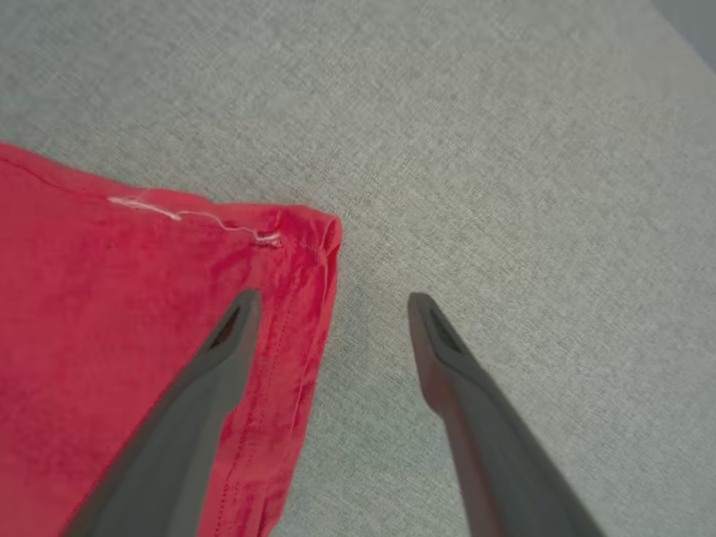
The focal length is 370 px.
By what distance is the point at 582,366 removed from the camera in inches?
7.26

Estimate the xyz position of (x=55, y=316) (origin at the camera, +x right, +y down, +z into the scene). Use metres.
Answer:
(-0.115, 0.018, 0.126)

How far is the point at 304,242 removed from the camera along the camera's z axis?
14.2cm

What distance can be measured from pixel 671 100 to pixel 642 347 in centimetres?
13.1

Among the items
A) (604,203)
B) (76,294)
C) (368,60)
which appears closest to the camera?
(76,294)

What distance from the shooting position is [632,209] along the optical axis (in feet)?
0.630

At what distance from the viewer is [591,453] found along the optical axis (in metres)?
0.188

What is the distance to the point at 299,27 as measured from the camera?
0.479 feet

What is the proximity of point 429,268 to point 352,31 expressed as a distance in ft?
0.344

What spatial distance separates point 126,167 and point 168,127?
0.022 meters

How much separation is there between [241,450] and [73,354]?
7.6 centimetres

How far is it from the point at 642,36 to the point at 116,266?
11.08 inches

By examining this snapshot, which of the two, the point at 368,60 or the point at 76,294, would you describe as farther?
the point at 368,60

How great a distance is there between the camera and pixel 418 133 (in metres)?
0.160

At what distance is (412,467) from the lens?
0.165m

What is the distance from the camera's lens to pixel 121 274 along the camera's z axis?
0.428 feet

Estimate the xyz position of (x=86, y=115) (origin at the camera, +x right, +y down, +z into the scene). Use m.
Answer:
(-0.103, -0.058, 0.127)

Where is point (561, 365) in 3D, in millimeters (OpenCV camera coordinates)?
(95, 46, 181)

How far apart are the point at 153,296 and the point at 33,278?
0.044 metres

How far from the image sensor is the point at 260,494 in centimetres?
14.8

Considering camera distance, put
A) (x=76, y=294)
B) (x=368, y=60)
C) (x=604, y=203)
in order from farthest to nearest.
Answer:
1. (x=604, y=203)
2. (x=368, y=60)
3. (x=76, y=294)

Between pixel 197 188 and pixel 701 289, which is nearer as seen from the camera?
pixel 197 188

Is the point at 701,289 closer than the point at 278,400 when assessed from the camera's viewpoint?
No
